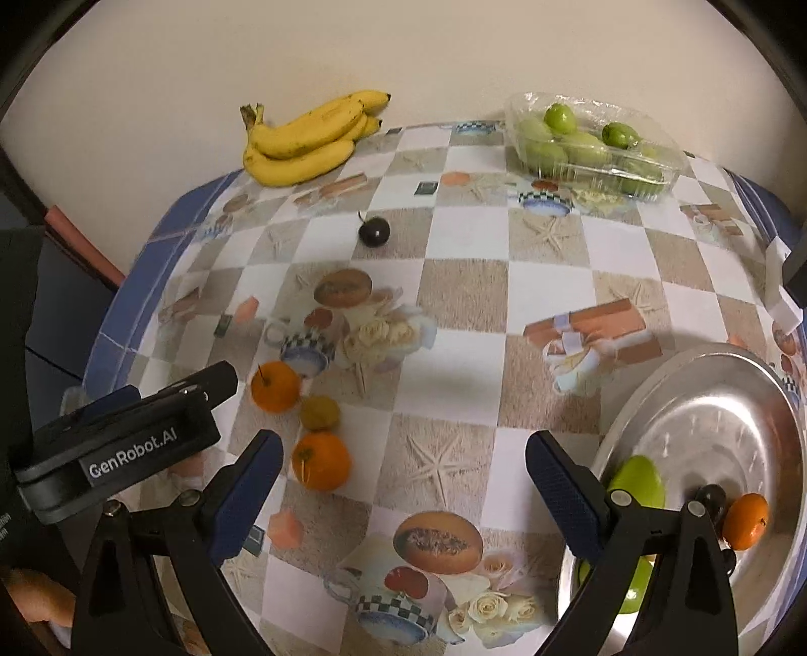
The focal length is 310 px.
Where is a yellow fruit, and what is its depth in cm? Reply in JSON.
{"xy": [319, 413], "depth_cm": 19.1}
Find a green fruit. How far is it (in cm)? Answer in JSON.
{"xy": [637, 480], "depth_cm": 11.5}
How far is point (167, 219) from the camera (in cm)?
49.1
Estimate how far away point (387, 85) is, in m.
0.31
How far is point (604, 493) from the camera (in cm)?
6.6
